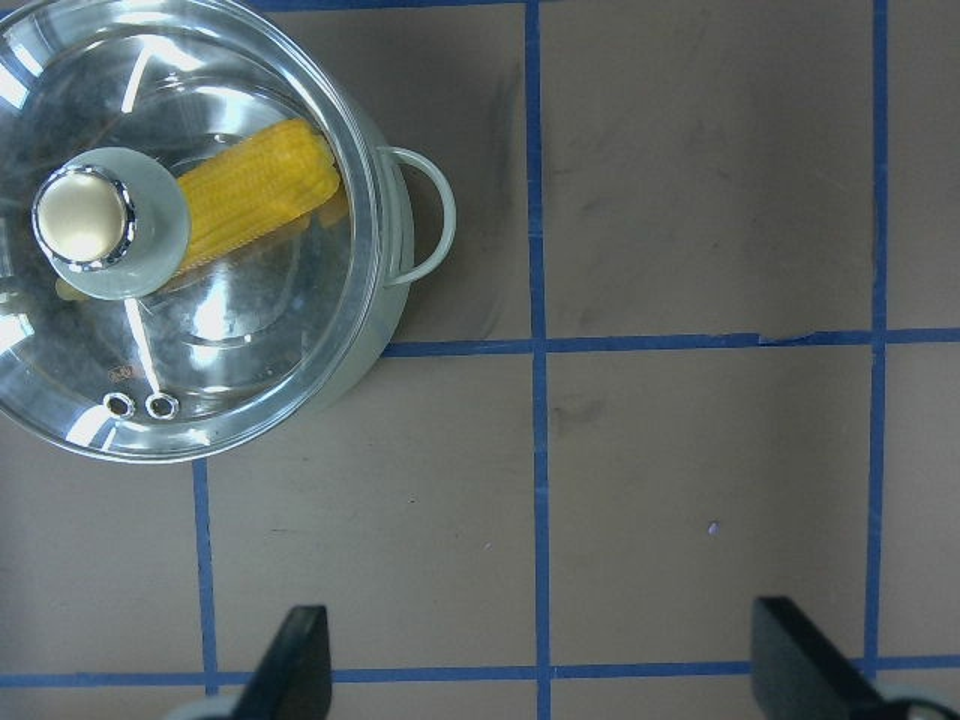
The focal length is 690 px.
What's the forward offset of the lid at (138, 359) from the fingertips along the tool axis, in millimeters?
242 millimeters
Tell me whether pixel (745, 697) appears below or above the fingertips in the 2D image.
below
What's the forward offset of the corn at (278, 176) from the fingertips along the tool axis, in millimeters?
240 millimeters
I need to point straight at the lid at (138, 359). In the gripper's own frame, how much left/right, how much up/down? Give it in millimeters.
left 210 millimeters and up 37 millimeters
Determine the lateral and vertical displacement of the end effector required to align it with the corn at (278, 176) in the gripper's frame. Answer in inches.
left 5.0 inches and up 5.5 inches
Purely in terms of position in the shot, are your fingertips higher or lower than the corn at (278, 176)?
lower
